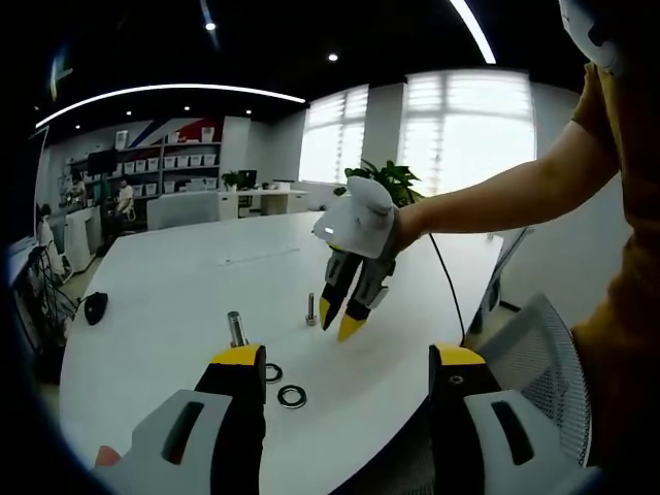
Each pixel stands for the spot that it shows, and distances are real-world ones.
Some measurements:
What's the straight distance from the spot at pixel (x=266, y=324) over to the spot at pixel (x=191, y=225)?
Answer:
89.2 cm
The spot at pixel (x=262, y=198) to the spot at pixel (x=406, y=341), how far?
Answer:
363.0 cm
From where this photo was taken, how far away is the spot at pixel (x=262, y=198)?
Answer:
349.0 cm
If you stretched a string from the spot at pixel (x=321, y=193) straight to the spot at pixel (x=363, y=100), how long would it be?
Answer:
184.0 cm
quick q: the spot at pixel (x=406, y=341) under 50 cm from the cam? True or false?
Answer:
True
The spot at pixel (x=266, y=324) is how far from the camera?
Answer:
34.9 cm
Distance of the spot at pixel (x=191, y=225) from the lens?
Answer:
92.0 cm
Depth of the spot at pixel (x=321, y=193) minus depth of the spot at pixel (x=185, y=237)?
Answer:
312.2 cm
